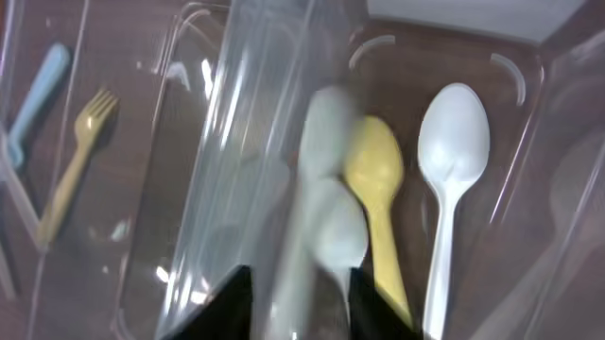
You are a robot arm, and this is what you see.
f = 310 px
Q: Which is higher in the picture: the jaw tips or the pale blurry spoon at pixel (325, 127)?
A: The pale blurry spoon at pixel (325, 127).
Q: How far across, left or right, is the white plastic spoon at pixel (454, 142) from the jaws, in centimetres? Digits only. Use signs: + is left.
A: -8.9
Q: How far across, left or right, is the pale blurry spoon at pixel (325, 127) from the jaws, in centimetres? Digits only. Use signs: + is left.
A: -1.6
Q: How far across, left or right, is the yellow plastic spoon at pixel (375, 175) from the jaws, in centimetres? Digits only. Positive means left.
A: -4.6
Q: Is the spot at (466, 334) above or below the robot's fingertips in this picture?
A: Below.
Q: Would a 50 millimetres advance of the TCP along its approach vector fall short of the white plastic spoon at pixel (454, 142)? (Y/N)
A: Y.
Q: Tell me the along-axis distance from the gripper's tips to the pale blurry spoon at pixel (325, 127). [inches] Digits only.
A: 4.6
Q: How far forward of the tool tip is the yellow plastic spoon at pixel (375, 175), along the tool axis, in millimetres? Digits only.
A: 96
